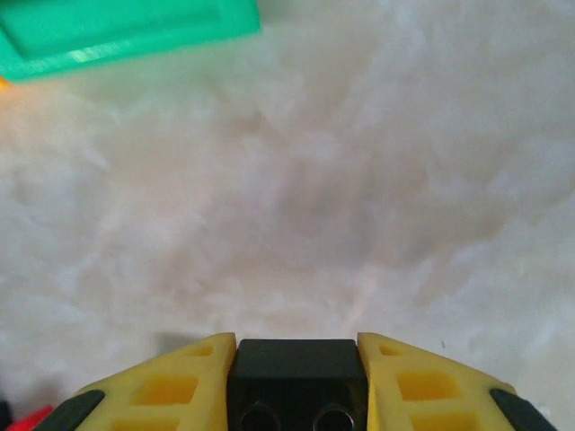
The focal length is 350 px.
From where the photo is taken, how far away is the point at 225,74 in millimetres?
177

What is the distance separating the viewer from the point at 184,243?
175mm

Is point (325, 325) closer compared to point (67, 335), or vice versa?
point (325, 325)

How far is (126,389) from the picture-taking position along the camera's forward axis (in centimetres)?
6.7

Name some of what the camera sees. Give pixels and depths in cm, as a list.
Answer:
- black brick (296, 382): 7.3 cm

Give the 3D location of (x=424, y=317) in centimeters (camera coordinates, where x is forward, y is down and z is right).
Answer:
(15.5, 4.3, 6.0)

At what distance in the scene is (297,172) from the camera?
0.553ft

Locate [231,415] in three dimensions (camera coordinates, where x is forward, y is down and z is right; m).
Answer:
(0.073, 0.041, -0.012)

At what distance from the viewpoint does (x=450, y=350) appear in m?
0.153

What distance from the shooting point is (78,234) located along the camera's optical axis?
0.606 ft

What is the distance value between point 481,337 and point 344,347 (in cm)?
9.9

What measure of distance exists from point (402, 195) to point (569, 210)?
6.9 cm

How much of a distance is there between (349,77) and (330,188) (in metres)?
0.054

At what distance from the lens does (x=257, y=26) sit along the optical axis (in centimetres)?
14.7

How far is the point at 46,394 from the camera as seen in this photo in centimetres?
18.2

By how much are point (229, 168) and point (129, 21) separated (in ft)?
0.249

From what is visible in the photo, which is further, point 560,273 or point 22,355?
point 22,355
